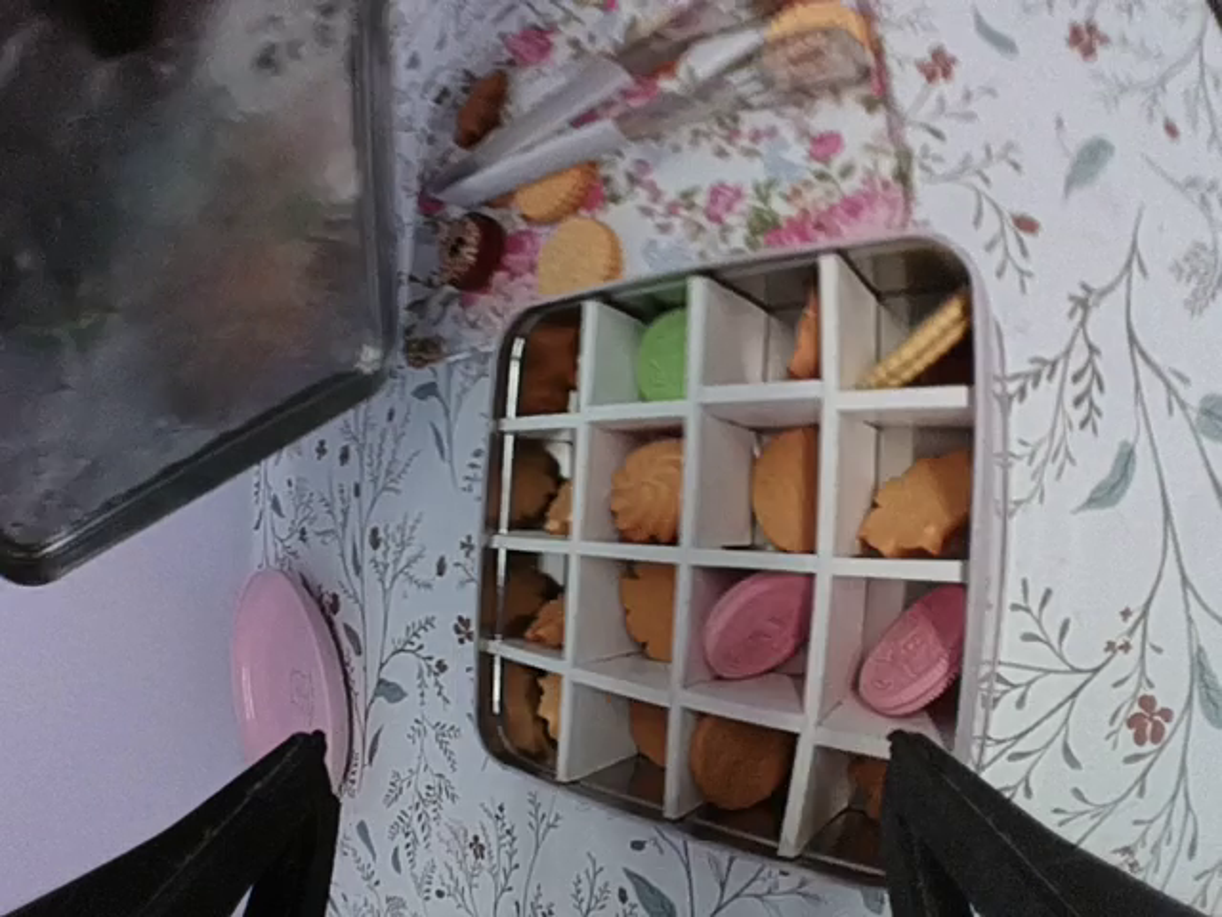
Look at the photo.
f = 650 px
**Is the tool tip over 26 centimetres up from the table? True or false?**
False.

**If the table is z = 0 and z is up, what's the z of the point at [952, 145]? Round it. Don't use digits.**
Zero centimetres.

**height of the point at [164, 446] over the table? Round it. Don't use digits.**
Seventeen centimetres.

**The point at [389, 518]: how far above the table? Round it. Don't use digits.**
Zero centimetres.

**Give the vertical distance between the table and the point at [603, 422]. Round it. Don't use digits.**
Five centimetres.

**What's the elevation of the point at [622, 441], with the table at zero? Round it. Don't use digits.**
Four centimetres.

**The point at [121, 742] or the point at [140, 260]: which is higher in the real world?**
The point at [140, 260].

